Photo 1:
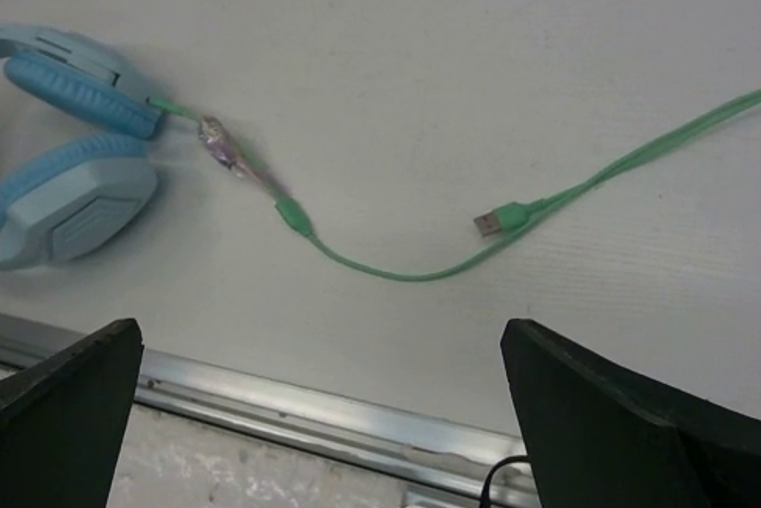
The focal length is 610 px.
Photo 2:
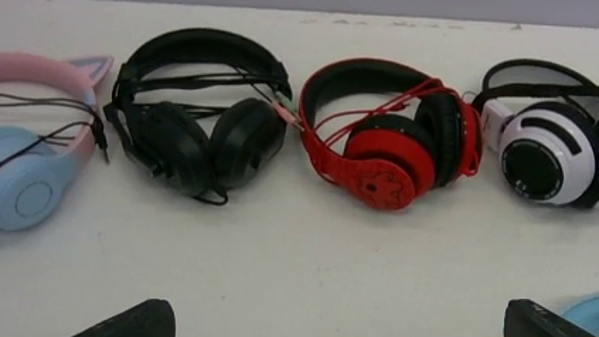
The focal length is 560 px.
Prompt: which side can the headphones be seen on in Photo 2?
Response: right

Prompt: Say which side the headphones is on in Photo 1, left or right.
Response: left

